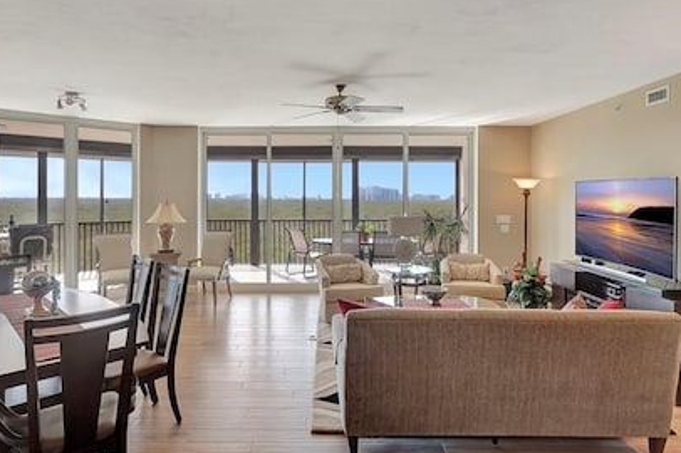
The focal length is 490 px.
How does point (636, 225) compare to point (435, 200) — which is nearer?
point (636, 225)

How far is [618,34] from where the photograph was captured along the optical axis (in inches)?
122

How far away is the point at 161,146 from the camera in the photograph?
7.17 meters

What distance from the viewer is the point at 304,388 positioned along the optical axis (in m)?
3.77

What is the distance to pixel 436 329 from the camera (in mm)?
2670

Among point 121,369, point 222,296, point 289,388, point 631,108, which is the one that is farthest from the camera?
point 222,296

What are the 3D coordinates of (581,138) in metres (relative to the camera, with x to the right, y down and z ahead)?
(2.82, -1.05, 5.80)

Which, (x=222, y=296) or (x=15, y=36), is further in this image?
(x=222, y=296)

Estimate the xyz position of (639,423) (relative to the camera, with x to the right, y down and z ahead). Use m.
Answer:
(1.63, 1.07, 2.80)

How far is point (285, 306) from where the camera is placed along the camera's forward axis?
6406 mm

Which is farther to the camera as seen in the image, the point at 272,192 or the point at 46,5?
the point at 272,192

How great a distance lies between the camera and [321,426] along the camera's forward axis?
314 cm

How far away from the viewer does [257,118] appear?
6.39m

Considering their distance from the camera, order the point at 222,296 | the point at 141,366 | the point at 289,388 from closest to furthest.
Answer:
the point at 141,366 → the point at 289,388 → the point at 222,296

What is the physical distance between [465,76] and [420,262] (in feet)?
11.6

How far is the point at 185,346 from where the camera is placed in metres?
4.74

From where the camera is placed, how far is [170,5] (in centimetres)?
258

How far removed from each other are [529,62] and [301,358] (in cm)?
309

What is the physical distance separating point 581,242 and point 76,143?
6.34m

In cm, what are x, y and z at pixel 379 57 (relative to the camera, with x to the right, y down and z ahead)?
(29, -126, 360)

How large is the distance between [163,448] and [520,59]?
357 cm

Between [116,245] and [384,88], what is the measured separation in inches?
158

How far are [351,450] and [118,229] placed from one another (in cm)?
574
